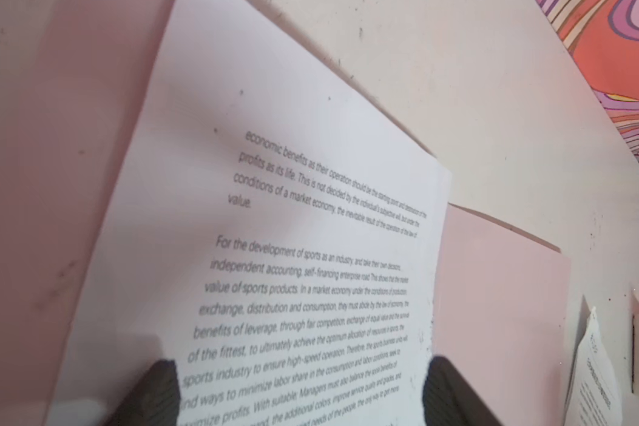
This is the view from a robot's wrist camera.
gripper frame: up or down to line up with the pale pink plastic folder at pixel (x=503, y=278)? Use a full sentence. To aim directly at the pale pink plastic folder at pixel (x=503, y=278), the end effector must shift, in its own frame, down.
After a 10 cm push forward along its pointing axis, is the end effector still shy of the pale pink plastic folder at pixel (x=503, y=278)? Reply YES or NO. YES.
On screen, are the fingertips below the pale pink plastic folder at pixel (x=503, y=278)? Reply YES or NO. YES.
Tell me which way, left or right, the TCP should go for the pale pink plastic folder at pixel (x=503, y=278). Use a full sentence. Relative to the gripper, the pale pink plastic folder at pixel (x=503, y=278) is on the right.
